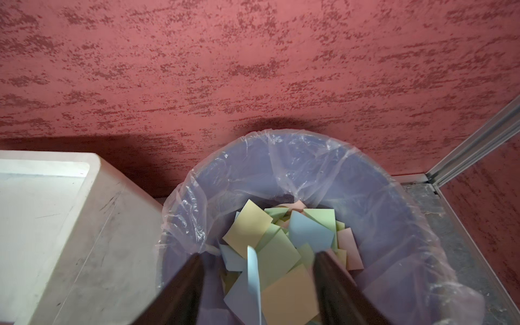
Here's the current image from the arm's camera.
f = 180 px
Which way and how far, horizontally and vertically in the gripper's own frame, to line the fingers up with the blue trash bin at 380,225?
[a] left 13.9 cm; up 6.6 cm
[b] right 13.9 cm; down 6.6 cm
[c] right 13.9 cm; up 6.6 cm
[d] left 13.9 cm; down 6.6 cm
[b]
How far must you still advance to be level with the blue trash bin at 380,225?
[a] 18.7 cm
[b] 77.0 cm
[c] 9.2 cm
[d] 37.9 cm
[c]
